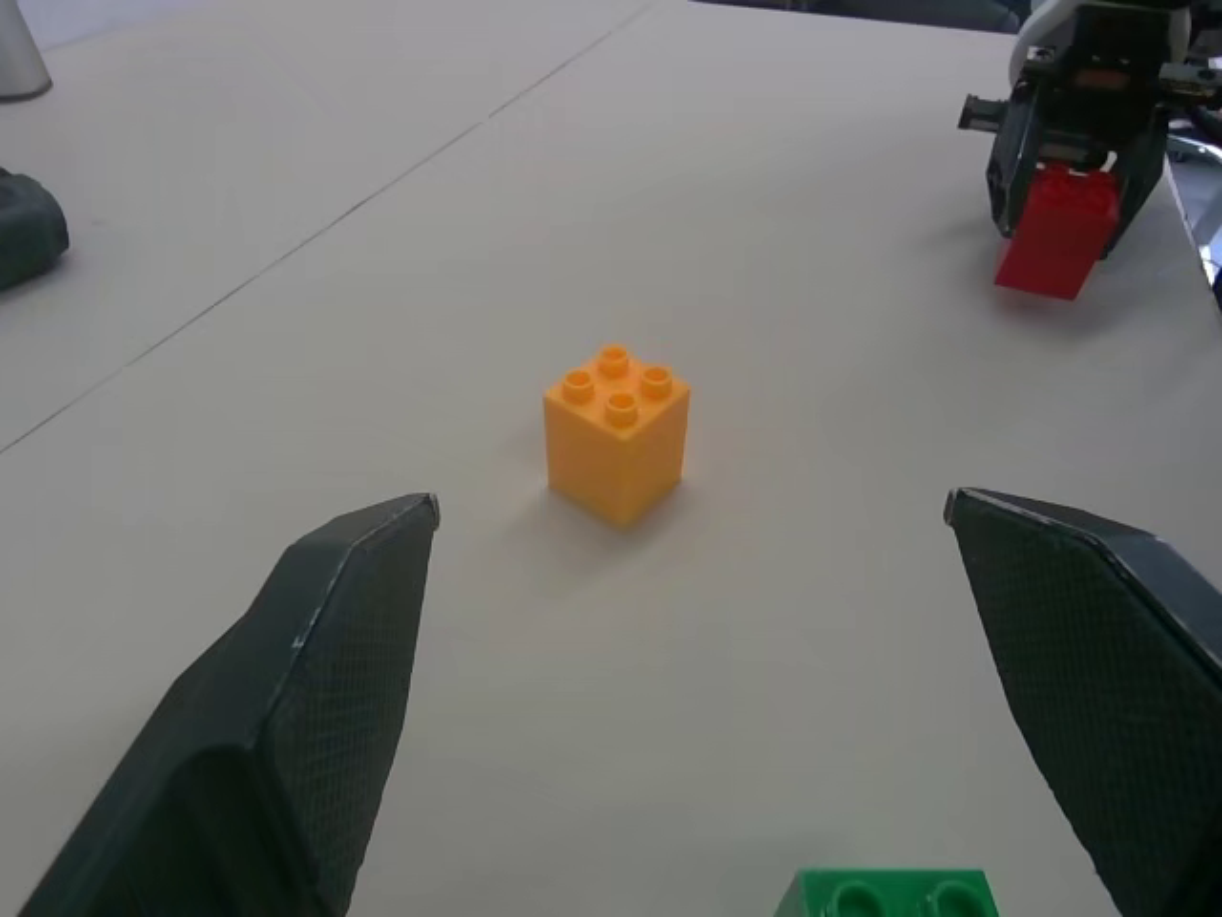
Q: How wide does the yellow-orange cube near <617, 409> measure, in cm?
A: 4.0 centimeters
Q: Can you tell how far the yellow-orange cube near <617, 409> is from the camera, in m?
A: 0.200 meters
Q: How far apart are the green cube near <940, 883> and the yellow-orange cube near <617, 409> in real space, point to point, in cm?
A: 12.6 centimeters
